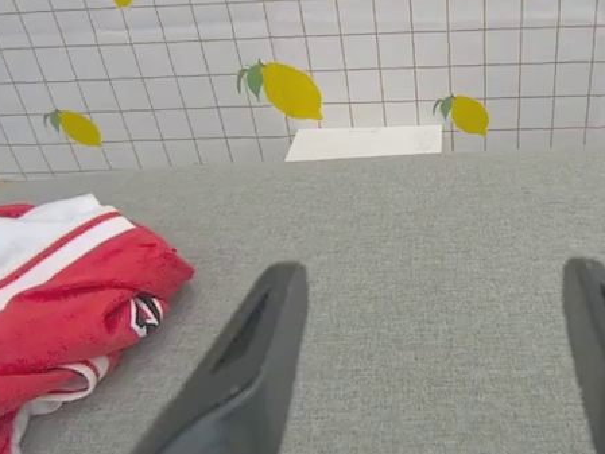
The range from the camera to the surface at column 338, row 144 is 37.2in.
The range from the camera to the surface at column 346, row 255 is 13.8in.
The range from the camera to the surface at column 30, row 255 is 11.7in.
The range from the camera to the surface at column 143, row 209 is 17.2in.
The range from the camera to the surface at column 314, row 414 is 10.4in.
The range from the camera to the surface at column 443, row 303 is 12.0in.
